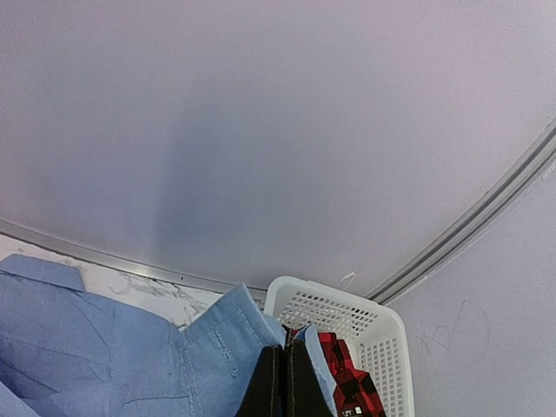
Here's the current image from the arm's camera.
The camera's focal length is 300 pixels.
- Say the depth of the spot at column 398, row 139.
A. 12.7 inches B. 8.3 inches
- A
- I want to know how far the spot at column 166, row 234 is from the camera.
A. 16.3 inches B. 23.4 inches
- A
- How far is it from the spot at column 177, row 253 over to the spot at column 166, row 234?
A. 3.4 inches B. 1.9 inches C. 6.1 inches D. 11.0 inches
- B
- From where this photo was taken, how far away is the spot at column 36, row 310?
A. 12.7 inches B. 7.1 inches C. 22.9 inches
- A
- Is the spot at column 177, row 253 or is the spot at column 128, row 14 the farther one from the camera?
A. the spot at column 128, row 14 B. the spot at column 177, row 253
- B
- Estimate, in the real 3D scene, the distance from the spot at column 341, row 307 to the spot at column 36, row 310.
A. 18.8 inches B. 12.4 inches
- A
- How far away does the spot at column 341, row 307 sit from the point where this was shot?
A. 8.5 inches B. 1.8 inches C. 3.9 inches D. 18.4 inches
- D
